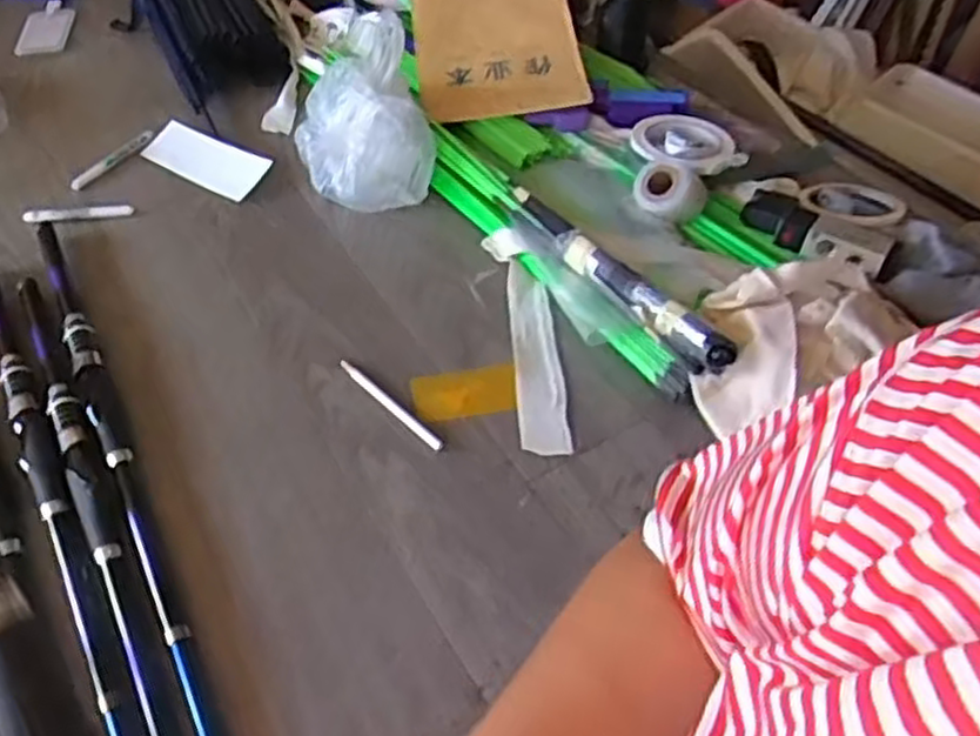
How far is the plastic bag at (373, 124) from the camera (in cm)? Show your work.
Opposite edges: (370, 11), (370, 214)
Real span ≈ 22.2 cm
Span in the image = 214 − 11 = 203 px
Focal length ≈ 870 px
Distance from the camera = focal length × real span ÷ span in the image = 870 × 22.2 ÷ 203 = 95.1 cm
